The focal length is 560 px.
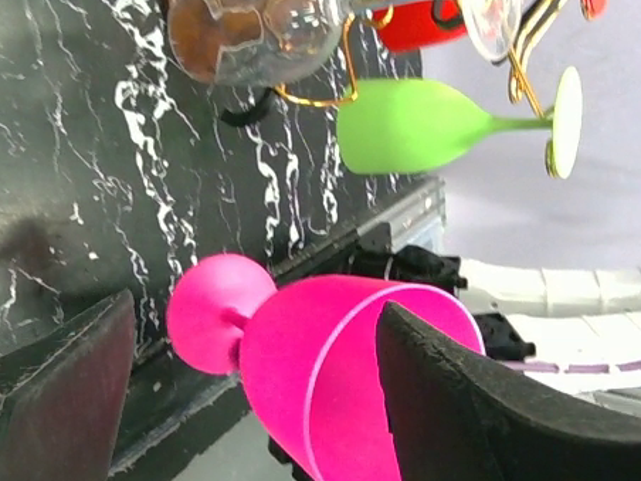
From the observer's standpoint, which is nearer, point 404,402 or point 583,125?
point 404,402

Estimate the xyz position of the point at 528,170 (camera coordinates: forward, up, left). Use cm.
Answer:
(84.4, 10.1, -30.0)

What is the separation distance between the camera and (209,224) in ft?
1.640

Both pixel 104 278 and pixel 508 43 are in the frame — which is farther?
pixel 104 278

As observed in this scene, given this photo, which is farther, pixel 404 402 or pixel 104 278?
pixel 104 278

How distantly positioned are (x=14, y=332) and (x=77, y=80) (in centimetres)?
18.0

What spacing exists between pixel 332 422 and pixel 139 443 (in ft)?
0.930

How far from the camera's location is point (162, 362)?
472mm

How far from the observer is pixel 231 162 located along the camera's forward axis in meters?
0.515

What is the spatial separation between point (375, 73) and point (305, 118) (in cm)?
16.0

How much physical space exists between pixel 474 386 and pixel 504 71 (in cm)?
79.5

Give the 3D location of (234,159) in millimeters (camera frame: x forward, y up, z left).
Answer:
(518, 76, 81)

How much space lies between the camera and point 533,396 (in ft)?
0.276

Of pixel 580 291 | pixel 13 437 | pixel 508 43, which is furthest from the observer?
pixel 580 291

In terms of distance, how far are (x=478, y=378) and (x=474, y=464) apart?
0.050ft

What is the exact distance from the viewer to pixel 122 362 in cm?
13.0

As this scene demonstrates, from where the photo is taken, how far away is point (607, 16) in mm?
719

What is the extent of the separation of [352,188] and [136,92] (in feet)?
1.124

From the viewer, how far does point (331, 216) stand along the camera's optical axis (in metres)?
0.669

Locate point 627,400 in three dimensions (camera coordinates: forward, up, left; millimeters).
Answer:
(714, -194, -370)

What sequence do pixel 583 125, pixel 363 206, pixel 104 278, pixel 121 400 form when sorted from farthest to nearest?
pixel 583 125, pixel 363 206, pixel 104 278, pixel 121 400

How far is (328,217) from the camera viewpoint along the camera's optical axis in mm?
663

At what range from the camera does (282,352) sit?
0.669 feet
